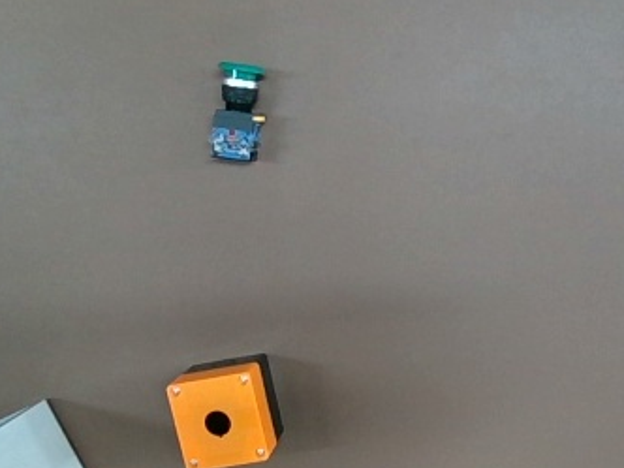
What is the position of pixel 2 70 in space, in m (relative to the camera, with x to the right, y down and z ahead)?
(-0.261, -0.139, 0.677)

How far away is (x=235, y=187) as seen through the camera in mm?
652

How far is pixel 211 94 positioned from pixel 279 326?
0.681 feet

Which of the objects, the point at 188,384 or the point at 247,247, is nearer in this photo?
the point at 188,384

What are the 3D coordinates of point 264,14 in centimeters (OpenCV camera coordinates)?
(-3.8, -18.2, 63.1)

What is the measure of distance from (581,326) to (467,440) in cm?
14.7

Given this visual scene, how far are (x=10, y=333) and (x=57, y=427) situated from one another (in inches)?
3.78

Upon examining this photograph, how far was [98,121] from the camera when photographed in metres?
0.667

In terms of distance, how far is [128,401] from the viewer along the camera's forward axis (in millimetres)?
691

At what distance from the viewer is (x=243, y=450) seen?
61.0cm

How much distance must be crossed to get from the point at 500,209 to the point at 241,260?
0.759ft

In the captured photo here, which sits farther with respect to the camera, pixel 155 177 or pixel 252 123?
pixel 155 177

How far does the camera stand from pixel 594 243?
601 millimetres

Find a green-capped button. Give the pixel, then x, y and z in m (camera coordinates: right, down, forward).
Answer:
(237, 115), at (-0.059, -0.096, 0.619)

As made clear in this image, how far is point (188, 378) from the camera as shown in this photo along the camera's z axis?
623 millimetres

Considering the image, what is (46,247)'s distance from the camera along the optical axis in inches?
27.09

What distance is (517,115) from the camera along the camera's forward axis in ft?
1.975
